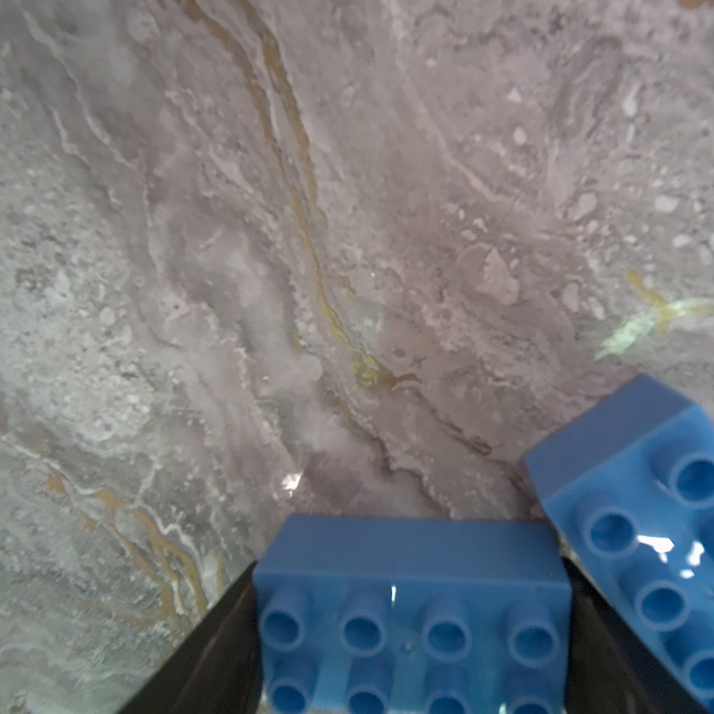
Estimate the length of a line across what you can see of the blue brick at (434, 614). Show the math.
Actual size ≈ 6.2 cm
Edges: (257, 614), (570, 614)
Size in pixels = 570 - 257 = 313 px
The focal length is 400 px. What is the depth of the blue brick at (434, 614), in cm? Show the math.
Depth = focal length * actual size / size in pixels = 400 * 6.2 / 313 = 7.9 cm
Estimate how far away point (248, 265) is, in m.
0.09
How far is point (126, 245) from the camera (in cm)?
9.1
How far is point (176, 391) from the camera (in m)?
0.10
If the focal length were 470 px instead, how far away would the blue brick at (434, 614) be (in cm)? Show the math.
Depth = focal length * actual size / size in pixels = 470 * 6.2 / 313 = 9.3 cm
